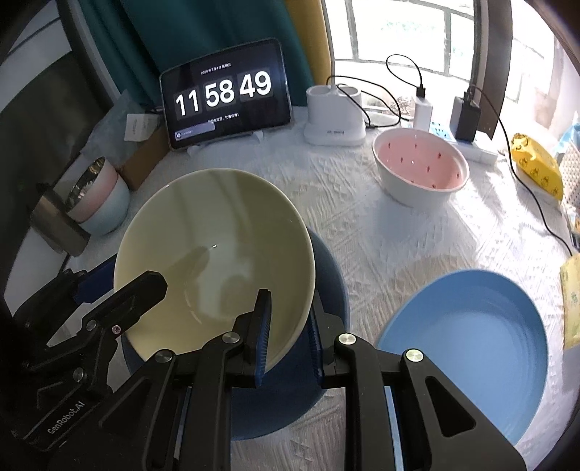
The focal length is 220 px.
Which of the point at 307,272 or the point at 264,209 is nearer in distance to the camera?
the point at 307,272

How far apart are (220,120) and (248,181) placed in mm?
308

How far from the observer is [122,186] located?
0.30m

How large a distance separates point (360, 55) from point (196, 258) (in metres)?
1.94

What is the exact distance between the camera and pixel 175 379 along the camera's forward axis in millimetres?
61

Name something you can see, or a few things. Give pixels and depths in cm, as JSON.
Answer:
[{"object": "tilted cream bowl", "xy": [214, 261], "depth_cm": 16.3}]

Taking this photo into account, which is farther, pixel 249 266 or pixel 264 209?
pixel 249 266

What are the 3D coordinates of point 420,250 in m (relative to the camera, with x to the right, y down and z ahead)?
(0.141, 0.014, 0.207)

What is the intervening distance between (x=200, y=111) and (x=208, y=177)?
1.037 ft

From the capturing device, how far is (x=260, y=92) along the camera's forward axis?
12.90 inches

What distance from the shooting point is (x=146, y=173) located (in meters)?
0.38

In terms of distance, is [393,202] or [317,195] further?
[317,195]

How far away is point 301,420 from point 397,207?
0.25 m

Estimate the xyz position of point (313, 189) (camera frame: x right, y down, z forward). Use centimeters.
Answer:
(3.3, -6.1, 28.0)

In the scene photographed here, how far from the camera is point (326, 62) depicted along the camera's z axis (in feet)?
1.00

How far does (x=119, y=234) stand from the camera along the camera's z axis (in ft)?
1.01

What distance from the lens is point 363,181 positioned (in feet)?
0.90

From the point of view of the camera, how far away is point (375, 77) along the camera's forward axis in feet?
4.31
